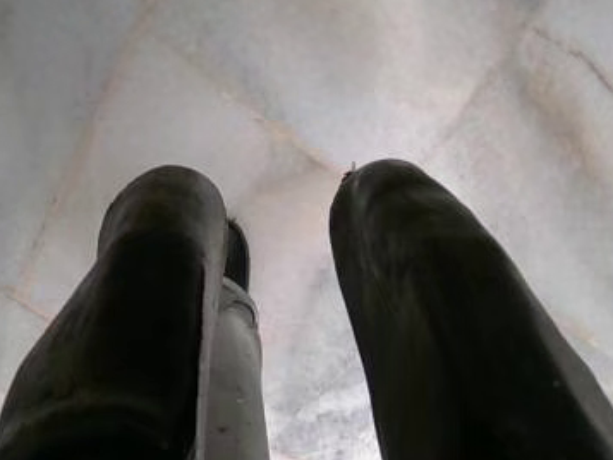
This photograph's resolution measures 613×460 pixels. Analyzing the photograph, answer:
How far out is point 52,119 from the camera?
1.985ft

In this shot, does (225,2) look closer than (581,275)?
Yes

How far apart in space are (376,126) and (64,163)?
0.916ft

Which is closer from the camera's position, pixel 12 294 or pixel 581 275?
pixel 12 294

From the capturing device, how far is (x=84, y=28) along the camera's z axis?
1.985ft

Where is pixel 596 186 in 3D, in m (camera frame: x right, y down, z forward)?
(0.267, -0.039, 0.662)

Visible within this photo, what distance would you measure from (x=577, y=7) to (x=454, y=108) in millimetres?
141

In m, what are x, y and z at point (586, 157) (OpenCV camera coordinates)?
(0.255, -0.066, 0.657)

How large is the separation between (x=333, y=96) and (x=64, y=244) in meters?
0.274

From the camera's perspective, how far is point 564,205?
2.166 ft

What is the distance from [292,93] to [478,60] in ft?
0.552

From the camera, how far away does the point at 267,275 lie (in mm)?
633

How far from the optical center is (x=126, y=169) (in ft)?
2.006

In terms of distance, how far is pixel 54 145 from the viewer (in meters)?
0.606

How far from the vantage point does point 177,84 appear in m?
0.613

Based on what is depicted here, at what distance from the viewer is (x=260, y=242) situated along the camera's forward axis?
629 mm
